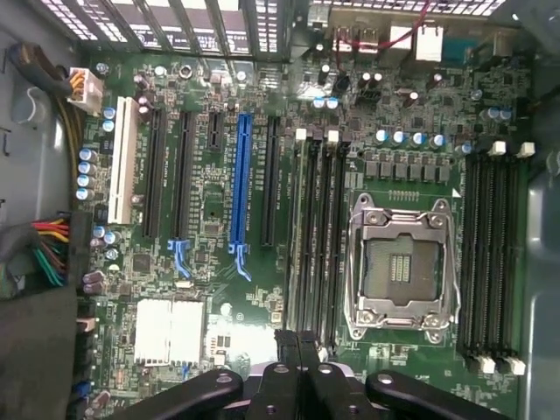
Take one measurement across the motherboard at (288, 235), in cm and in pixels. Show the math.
Real size ≈ 30.3 cm
Edges: (94, 235), (523, 235)
Size in pixels = 523 − 94 = 429 px
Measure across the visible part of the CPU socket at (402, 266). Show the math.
Real size ≈ 8.3 cm
Edges: (400, 328), (405, 210)
Size in pixels = √((405 − 400)² + (328 − 210)²) = 118 px
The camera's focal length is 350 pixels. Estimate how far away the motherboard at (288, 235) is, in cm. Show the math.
Distance from the camera = focal length × real size / size in pixels = 350 × 30.3 / 429 = 24.7 cm
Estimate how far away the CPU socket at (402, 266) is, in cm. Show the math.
Distance from the camera = focal length × real size / size in pixels = 350 × 8.3 / 118 = 24.6 cm
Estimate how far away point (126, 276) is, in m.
0.241
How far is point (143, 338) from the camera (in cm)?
23.1
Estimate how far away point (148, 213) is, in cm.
23.7
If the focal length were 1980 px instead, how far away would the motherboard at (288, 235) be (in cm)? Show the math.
Distance from the camera = focal length × real size / size in pixels = 1980 × 30.3 / 429 = 139.8 cm
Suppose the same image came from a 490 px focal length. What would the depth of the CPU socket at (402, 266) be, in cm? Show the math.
Distance from the camera = focal length × real size / size in pixels = 490 × 8.3 / 118 = 34.5 cm
